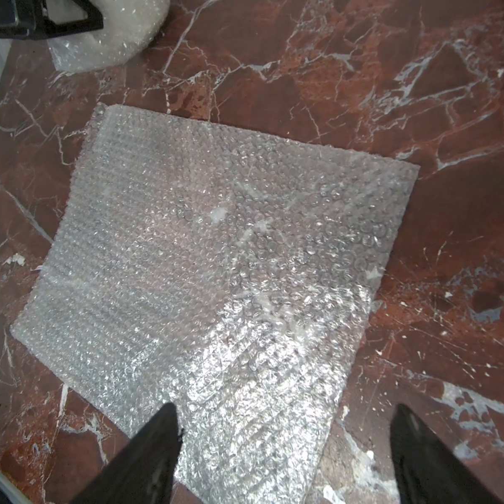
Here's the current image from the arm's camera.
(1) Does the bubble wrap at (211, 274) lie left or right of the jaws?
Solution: left
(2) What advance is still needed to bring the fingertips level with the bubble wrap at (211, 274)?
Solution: 17.5 centimetres
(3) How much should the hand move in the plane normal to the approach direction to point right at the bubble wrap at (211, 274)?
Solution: 7.0 centimetres left, 5.1 centimetres down
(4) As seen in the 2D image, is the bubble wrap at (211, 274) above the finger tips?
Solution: yes
